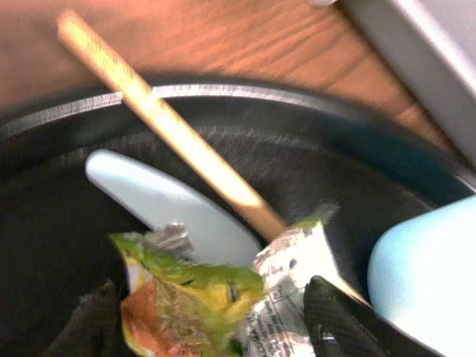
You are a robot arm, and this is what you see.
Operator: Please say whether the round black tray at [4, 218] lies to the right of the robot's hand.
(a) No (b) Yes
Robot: a
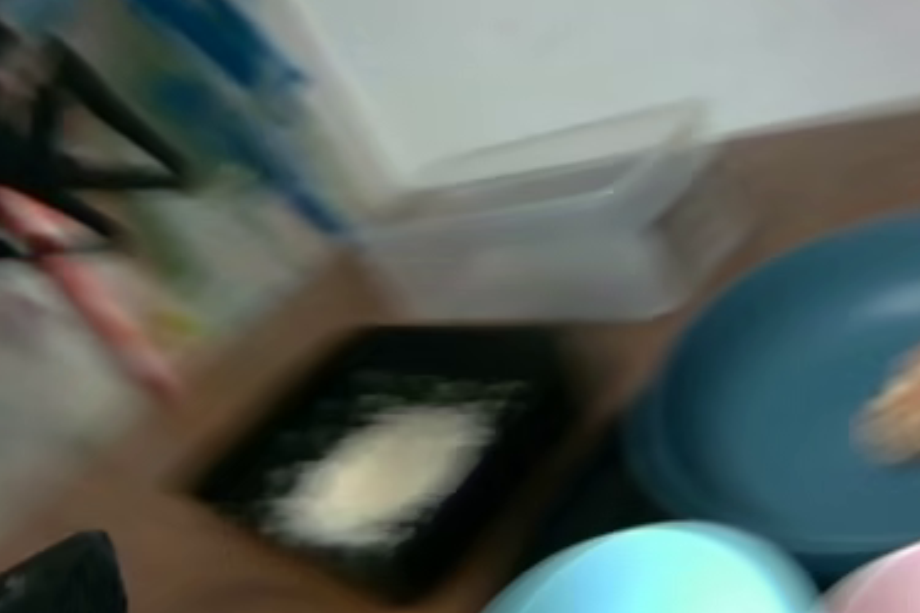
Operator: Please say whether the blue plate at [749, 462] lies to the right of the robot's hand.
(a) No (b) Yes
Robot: b
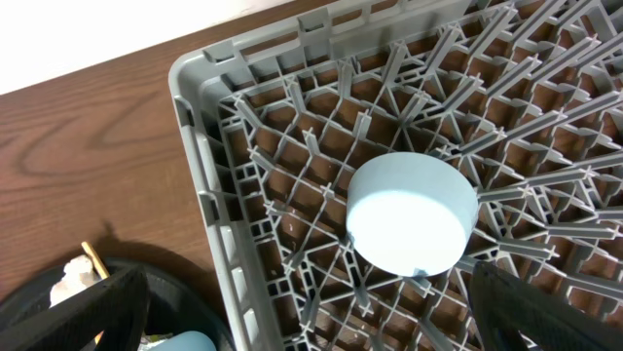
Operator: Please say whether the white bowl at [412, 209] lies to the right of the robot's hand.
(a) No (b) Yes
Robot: b
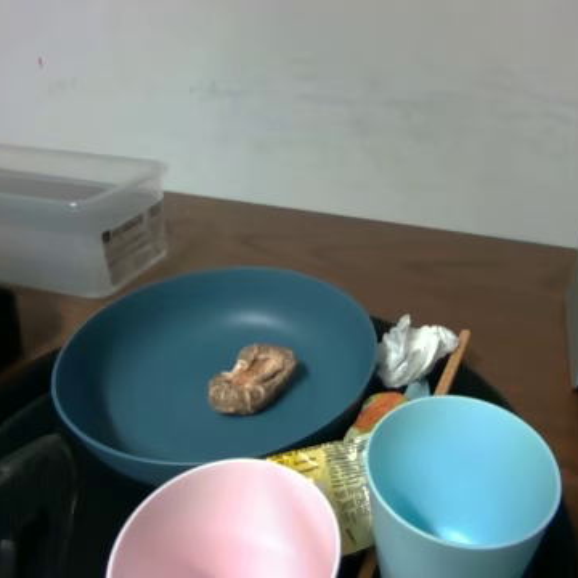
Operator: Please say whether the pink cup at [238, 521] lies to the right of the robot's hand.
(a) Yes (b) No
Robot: b
